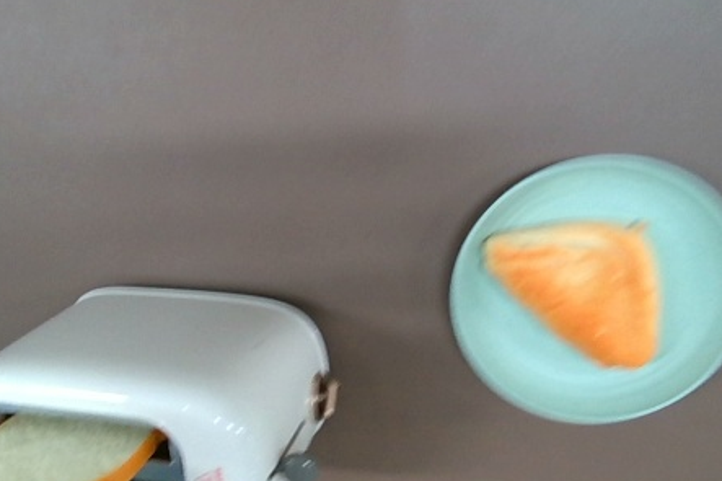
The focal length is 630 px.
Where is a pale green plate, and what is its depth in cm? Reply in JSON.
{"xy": [699, 346], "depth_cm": 45.0}
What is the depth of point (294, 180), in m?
0.48
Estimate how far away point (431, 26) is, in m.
0.42
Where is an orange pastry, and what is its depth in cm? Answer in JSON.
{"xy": [585, 287], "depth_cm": 41.9}
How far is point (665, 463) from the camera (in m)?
0.50
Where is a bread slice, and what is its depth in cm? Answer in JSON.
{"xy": [39, 473], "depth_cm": 37.3}
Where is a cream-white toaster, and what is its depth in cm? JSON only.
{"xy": [162, 377], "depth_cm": 39.7}
